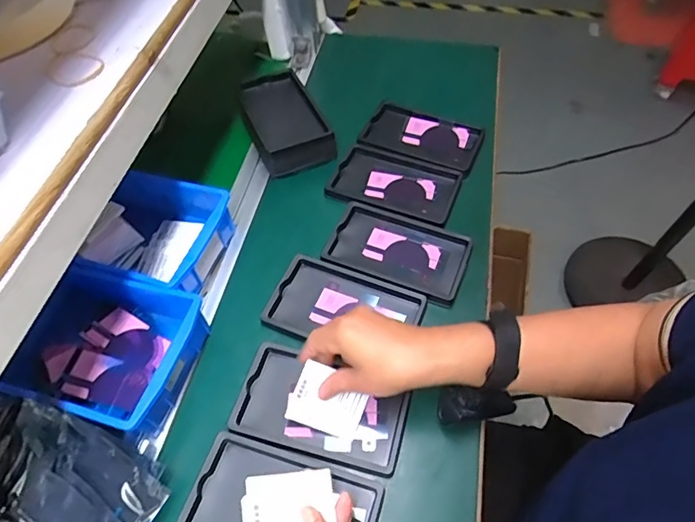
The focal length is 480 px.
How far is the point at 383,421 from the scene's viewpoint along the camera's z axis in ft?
1.505

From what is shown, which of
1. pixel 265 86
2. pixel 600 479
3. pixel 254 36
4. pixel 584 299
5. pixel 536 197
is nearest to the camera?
pixel 600 479

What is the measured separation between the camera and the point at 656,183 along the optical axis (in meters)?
1.079

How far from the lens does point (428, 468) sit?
0.432 metres

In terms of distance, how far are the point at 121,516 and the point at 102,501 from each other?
0.020m

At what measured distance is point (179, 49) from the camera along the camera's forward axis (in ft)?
1.520

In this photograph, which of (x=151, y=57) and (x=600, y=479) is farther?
(x=151, y=57)

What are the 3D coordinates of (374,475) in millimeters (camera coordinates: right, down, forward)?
(25, 194, 430)

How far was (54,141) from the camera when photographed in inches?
14.28

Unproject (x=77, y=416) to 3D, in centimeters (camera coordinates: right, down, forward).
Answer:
(-22.7, 13.1, 41.4)

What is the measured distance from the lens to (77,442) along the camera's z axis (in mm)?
414

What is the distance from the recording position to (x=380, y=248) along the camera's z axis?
0.573 metres

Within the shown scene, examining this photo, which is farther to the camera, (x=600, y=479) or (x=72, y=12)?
(x=72, y=12)

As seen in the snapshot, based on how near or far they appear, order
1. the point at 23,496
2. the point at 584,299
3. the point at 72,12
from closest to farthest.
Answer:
the point at 23,496 < the point at 72,12 < the point at 584,299

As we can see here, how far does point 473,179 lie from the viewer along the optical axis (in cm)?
83.6

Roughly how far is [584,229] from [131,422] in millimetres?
1223

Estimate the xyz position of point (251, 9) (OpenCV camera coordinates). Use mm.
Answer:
(-144, -383, 733)

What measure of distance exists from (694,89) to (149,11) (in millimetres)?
1934

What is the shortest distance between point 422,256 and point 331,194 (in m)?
0.143

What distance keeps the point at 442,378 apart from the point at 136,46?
1.263 ft

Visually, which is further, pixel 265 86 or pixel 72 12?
pixel 265 86

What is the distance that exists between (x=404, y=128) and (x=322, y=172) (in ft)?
0.446

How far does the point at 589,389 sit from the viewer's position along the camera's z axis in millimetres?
407
